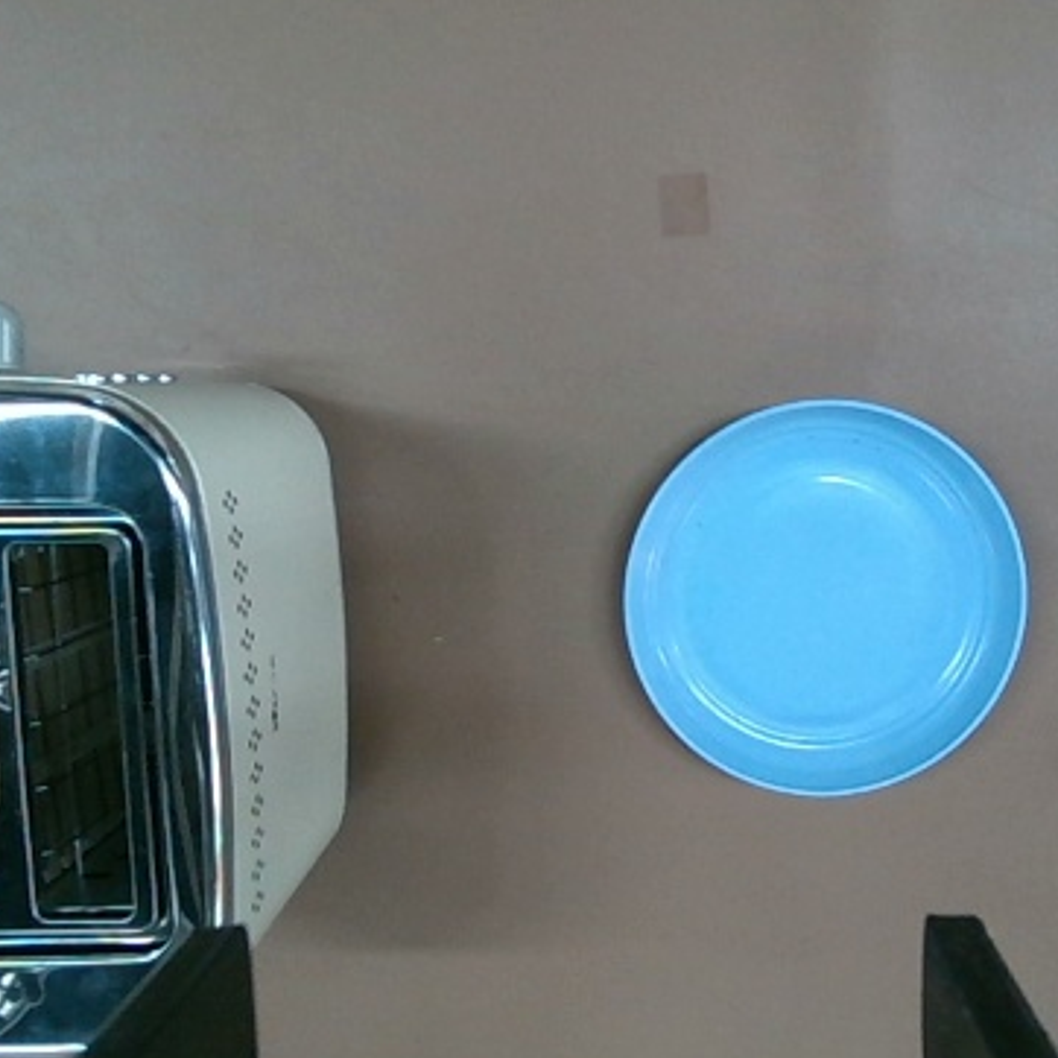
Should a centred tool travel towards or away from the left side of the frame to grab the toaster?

towards

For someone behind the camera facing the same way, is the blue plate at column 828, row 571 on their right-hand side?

yes

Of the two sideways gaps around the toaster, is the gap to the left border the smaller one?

yes

